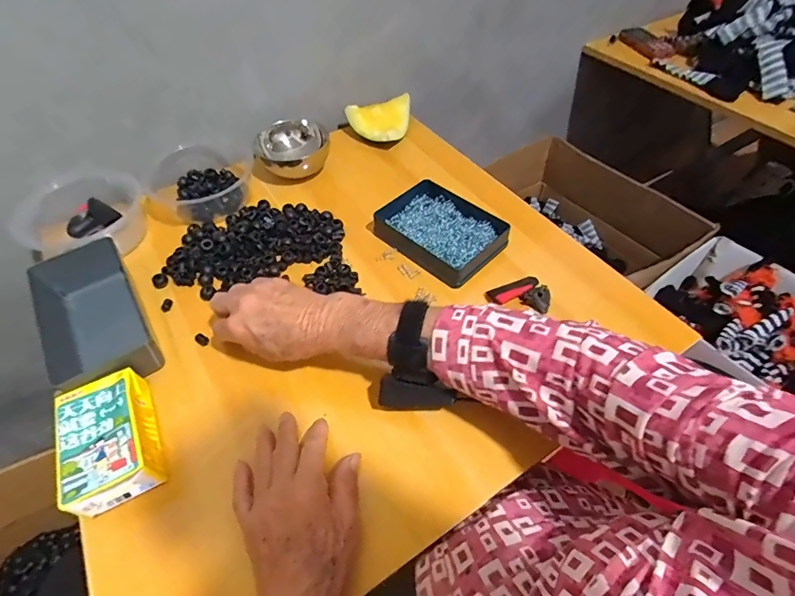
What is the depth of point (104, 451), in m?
0.342
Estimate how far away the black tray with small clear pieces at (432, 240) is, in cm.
53.0
